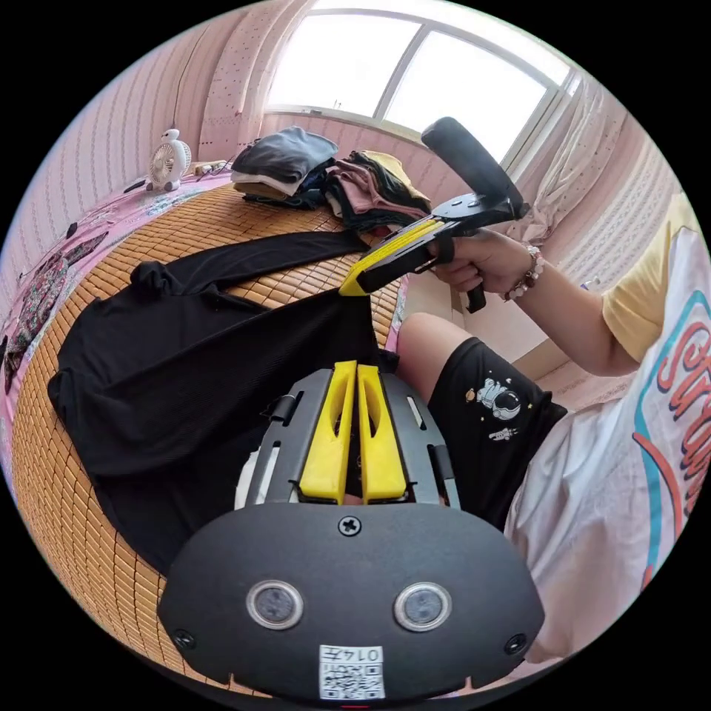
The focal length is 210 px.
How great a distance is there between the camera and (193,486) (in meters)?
0.182

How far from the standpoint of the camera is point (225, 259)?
376 millimetres

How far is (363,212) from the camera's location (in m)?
0.509

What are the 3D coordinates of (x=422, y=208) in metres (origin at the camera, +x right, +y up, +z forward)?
(0.207, 0.487, 0.536)

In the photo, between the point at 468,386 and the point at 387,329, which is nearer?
the point at 468,386

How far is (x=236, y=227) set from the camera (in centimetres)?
45.7

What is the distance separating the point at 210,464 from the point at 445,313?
164.7 centimetres

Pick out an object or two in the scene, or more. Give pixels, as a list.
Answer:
- woven bamboo mat [74, 503]
- black long-sleeve shirt [185, 369]
- small white fan [168, 159]

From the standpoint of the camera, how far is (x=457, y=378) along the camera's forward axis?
31.7 cm

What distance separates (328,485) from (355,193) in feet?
2.343

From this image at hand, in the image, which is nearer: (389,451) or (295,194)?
(389,451)

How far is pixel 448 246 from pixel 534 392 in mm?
256

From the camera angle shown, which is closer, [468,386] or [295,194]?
[468,386]

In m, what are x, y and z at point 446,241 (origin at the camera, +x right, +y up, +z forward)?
(0.075, 0.102, 0.149)

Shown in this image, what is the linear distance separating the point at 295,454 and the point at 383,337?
0.354 meters

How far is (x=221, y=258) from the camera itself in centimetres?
37.6

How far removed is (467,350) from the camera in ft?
1.085

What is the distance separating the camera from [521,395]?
0.250 metres
